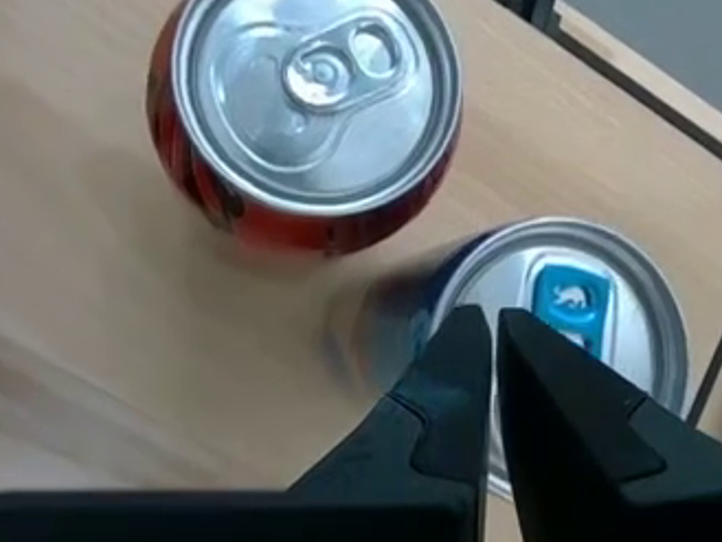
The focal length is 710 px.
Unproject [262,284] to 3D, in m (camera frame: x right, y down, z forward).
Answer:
(-0.033, 0.004, 0.252)

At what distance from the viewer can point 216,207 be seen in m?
0.139

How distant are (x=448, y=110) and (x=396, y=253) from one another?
0.411 ft

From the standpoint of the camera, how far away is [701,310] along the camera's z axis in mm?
281

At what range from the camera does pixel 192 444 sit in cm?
24.7

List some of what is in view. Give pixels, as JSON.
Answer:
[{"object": "upright blue can", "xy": [606, 308]}]

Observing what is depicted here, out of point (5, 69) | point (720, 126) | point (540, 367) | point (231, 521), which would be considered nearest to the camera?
point (231, 521)

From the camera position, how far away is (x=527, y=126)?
10.73 inches

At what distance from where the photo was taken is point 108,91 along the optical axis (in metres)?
0.247

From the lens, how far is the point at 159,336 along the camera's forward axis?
24.6 centimetres

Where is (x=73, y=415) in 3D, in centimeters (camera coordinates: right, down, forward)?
(-10.6, 5.3, 28.3)

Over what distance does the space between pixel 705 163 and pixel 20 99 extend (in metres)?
0.261

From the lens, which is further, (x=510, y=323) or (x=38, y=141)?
(x=38, y=141)

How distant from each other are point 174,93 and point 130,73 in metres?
0.132

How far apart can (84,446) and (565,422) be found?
251mm

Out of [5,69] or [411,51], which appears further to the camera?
[5,69]

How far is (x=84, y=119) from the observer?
0.804ft

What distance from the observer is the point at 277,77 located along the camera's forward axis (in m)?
0.133
